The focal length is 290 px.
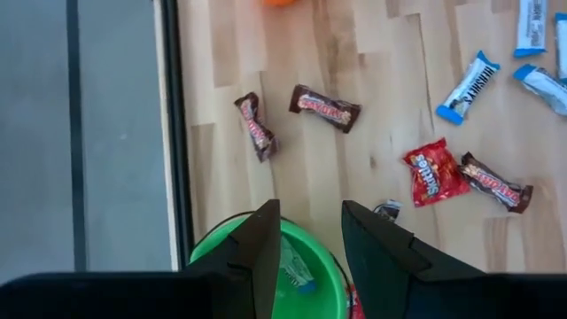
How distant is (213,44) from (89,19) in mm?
1538

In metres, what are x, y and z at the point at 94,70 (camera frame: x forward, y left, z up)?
(1.496, 1.009, 0.484)

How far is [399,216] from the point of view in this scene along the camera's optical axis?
38.8cm

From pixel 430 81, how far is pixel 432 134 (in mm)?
72

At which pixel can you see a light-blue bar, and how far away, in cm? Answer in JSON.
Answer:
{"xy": [297, 271], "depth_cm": 38.7}

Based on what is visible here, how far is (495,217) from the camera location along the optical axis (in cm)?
36.4

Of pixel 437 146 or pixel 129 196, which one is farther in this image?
pixel 129 196

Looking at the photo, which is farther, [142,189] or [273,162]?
[142,189]

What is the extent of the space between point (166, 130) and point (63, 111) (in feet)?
4.93

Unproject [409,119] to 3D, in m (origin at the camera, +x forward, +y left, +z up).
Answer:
(0.389, -0.168, 0.059)

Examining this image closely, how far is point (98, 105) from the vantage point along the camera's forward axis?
4.854 feet

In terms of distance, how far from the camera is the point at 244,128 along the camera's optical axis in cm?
43.4

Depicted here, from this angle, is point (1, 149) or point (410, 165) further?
point (1, 149)

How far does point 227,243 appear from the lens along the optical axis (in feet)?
0.23

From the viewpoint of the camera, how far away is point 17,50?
161.7cm

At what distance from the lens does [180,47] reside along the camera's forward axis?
1.505ft

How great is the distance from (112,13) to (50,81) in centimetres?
51.6

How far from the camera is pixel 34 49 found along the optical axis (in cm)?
159.3
